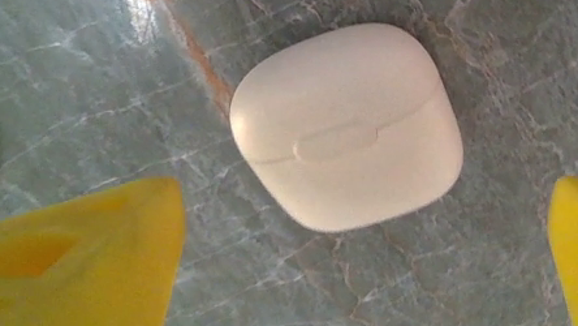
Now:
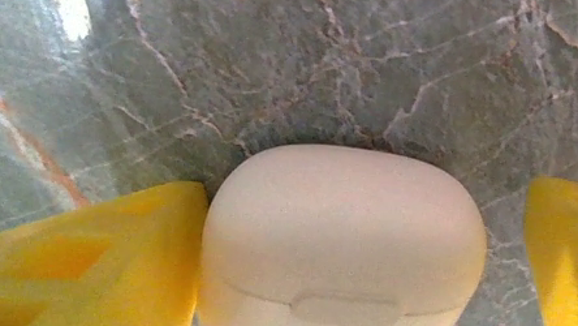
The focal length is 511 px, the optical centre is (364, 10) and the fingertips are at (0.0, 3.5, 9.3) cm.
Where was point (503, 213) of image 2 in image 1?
[540, 96]
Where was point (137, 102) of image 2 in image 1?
out of view
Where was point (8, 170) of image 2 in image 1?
[161, 47]
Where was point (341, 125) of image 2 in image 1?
[413, 13]
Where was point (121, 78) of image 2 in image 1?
out of view
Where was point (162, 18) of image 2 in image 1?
out of view
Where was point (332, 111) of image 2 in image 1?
[406, 0]
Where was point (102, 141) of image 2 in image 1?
[231, 24]
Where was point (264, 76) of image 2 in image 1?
out of view
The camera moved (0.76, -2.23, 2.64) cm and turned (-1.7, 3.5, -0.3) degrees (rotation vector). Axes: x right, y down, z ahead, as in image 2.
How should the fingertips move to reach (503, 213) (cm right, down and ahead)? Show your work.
In image 1: (540, 96)
Lens distortion: small
With the camera's turn undone = (540, 96) rotated by (1.7, -3.5, 0.3) degrees = (505, 80)
Parallax in y = 80 - 213 = -133 px
Pixels from centre = 80 - 10 = 70 px
Depth = (focal length · move down - pixels from centre · move ahead) / parallax = (511 · (-2.23) - 70 · 2.64) / (-133) = (-1139.53 - 184.8) / (-133) = -1324.33 / (-133) = 10.0 cm
Right of the camera = (x - centre x) · depth / focal length = (503 - 364) · 10.0 / 511 = 2.7 cm
Down from the camera = (y - centre y) · depth / focal length = (213 - 10) · 10.0 / 511 = 4.0 cm
From the fingertips = (right, down, depth) - fingertips = (2.7, 4.0, 10.0) - (0.0, 3.5, 9.3) = (2.7, 0.5, 0.7) cm
Between the fingers? maybe
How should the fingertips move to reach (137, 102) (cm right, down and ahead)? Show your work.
In image 1: out of view, so can't triangulate
Estimated depth ≈ 8.2 cm
Right of the camera = (x - centre x) · depth / focal length = (137 - 364) · 8.2 / 511 = -3.6 cm
Down from the camera = (y - centre y) · depth / focal length = (102 - 10) · 8.2 / 511 = 1.5 cm
From the fingertips = (right, down, depth) - fingertips = (-3.6, 1.5, 8.2) - (0.0, 3.5, 9.3) = (-3.6, -2.0, -1.1) cm
Between the fingers? no
